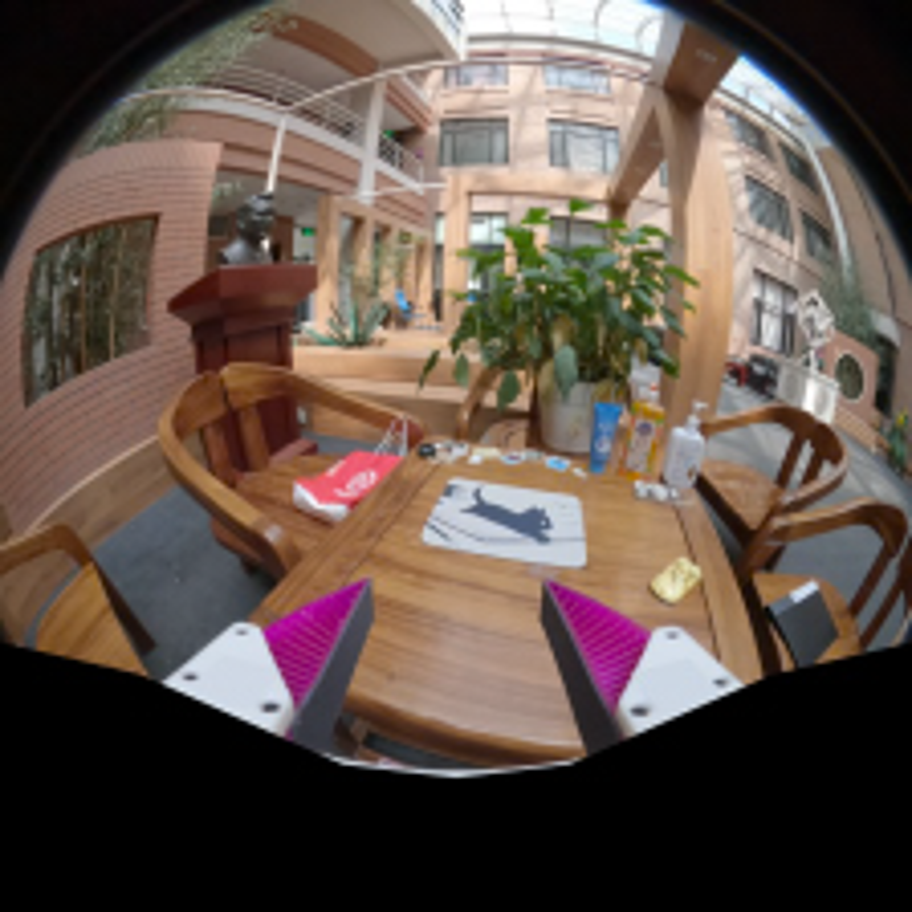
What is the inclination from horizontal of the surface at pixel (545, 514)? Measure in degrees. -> 2
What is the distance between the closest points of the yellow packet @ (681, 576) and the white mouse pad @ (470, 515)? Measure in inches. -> 4.5
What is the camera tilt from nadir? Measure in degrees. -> 63
